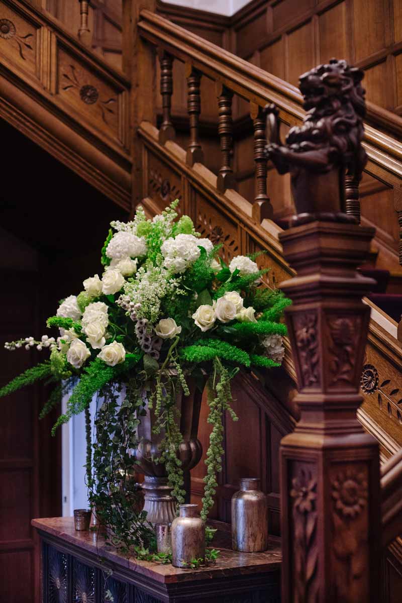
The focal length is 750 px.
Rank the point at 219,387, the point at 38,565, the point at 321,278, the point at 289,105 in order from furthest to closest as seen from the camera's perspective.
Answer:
1. the point at 38,565
2. the point at 289,105
3. the point at 219,387
4. the point at 321,278

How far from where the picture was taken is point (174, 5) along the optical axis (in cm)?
528

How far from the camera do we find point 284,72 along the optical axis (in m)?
4.93

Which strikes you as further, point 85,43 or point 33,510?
point 33,510

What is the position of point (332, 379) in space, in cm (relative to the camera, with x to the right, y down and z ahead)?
(21, 13, 122)

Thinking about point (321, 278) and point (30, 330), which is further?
point (30, 330)

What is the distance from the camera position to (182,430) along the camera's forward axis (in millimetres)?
2408

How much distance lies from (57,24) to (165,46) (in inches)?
19.0

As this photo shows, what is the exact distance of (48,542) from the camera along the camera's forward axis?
2834 mm

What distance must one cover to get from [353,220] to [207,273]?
1.13m

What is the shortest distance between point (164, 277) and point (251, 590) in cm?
95

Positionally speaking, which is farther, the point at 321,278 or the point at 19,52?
the point at 19,52

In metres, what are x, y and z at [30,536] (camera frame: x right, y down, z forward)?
(-1.06, 1.46, 4.64)

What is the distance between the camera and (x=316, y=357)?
1.22 meters

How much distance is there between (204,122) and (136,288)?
3.03 m

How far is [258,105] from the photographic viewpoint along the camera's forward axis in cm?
273

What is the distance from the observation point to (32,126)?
3.19m

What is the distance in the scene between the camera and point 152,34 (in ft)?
11.0

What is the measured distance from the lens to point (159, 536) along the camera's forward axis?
2209mm

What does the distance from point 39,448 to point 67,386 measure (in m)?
2.35

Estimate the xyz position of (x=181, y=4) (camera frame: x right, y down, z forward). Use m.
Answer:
(-0.14, -2.13, 5.35)

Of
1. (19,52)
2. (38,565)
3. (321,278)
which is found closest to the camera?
(321,278)

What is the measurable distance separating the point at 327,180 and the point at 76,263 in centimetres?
325
